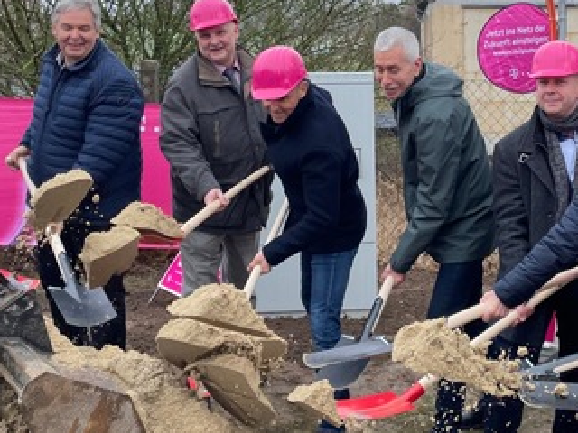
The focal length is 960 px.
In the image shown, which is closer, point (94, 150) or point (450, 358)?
point (450, 358)

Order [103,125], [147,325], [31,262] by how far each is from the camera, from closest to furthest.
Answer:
[103,125] → [147,325] → [31,262]

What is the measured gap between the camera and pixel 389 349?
144 inches

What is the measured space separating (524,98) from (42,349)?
26.4ft

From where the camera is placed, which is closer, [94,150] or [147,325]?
[94,150]

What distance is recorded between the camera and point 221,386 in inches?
138

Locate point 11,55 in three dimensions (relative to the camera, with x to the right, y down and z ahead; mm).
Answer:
(-2467, -1465, 8911)

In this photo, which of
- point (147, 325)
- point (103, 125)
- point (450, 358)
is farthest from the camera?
point (147, 325)

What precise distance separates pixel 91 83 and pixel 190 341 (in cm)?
187

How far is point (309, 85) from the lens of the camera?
430 cm

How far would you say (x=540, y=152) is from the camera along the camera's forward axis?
3747 mm

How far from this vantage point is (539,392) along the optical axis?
3.21m

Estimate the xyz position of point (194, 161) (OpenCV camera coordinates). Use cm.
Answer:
(-46, -28, 485)

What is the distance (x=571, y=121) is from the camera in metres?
3.67

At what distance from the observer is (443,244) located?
415 centimetres

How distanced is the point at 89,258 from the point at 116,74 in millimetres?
997

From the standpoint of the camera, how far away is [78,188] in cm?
451

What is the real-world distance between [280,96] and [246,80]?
2.82 feet

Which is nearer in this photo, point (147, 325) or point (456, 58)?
point (147, 325)

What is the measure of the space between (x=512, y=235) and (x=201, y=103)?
5.94ft

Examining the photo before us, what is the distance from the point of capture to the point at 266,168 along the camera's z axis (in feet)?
16.0

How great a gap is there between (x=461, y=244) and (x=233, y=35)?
165cm

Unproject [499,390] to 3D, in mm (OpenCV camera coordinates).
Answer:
(706, 585, 3210)
